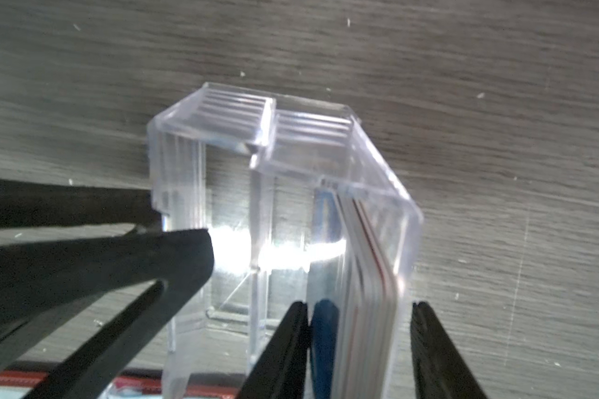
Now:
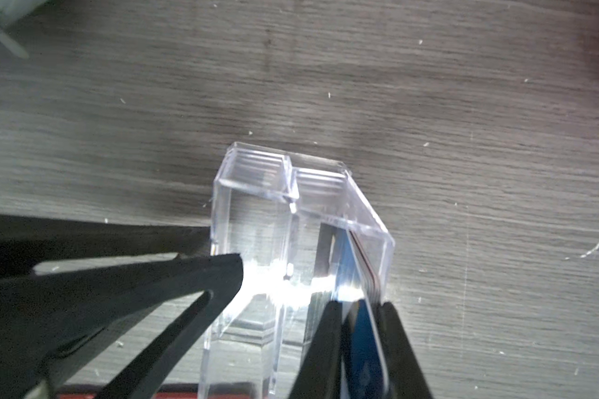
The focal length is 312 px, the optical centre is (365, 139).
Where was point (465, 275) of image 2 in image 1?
[519, 270]
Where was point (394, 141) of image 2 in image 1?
[436, 89]
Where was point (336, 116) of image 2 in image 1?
[358, 53]
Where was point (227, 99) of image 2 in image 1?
[211, 27]
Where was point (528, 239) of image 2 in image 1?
out of view
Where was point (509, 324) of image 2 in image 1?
[570, 331]
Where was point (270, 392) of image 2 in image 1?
hidden
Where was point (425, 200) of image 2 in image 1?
[473, 171]
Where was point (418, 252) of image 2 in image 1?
[459, 237]
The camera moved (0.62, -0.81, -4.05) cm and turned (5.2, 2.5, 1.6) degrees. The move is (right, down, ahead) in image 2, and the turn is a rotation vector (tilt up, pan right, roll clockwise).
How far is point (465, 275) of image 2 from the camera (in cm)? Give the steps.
Same point in image 1: (519, 270)
Lens distortion: small, but non-square pixels can throw off triangulation
Estimated depth ≈ 16.6 cm
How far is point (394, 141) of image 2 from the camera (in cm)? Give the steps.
Same point in image 1: (436, 89)
Lens distortion: small
Without the rotation = (436, 89) rotated by (-5.2, -2.5, -1.6) degrees = (420, 116)
Parallax in x = 420 − 394 = 26 px
Pixels from centre = 420 − 365 = 55 px
Depth = (focal length × move right − pixels from centre × move ahead) ÷ parallax = (312 × 0.62 − 55 × (-4.05)) ÷ 26 = (193.44 − (-222.75)) ÷ 26 = 416.19 ÷ 26 = 16.0 cm
